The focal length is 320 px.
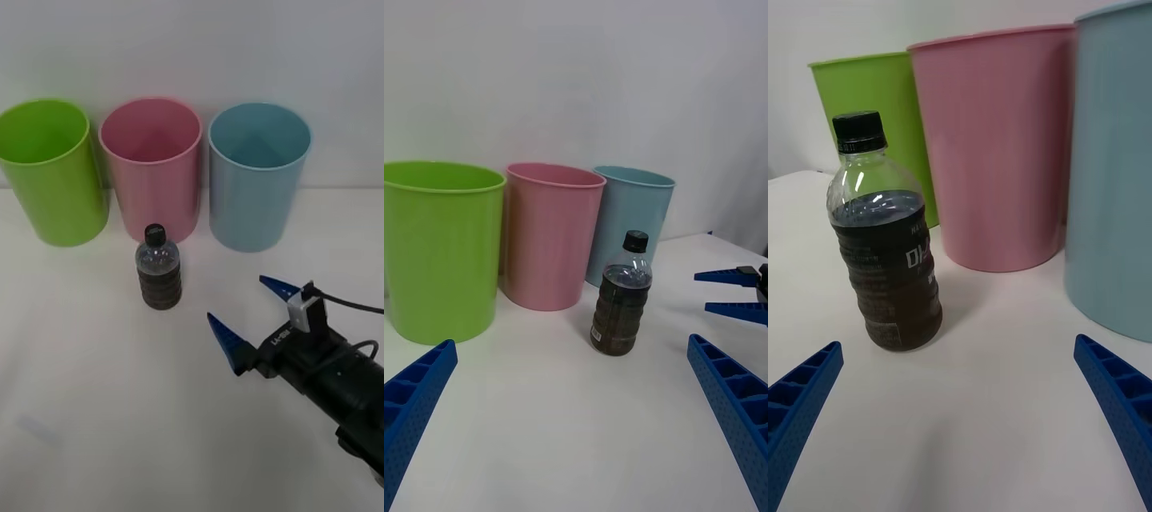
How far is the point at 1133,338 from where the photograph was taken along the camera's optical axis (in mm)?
251

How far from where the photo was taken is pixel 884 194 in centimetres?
20.2

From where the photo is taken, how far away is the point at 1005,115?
10.26 inches

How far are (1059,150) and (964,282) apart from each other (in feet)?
0.529

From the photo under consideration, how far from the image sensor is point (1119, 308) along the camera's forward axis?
0.247m

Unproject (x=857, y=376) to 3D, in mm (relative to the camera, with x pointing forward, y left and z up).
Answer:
(250, 80, -94)

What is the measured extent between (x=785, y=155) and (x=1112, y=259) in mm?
962

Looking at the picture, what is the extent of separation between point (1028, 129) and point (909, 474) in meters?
0.268

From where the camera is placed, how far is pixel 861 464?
0.192 meters

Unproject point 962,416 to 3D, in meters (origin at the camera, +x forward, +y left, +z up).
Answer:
(0.212, -0.004, -0.107)

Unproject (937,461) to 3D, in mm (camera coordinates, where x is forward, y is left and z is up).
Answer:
(189, 12, -123)

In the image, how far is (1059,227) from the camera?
0.360 metres

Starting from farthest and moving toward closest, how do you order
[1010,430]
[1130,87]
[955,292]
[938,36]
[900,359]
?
[938,36], [955,292], [900,359], [1010,430], [1130,87]

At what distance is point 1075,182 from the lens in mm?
248

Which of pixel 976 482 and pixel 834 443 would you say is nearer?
pixel 976 482

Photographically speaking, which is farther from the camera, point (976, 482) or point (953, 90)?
point (953, 90)

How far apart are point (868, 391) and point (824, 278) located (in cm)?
18.7

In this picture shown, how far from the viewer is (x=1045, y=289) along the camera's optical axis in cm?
31.7

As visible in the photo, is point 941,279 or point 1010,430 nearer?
point 1010,430

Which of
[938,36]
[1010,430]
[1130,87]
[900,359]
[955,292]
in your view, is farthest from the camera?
[938,36]

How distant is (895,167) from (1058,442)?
0.667ft

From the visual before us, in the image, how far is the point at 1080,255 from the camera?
0.865 feet

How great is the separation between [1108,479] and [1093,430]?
0.089 feet
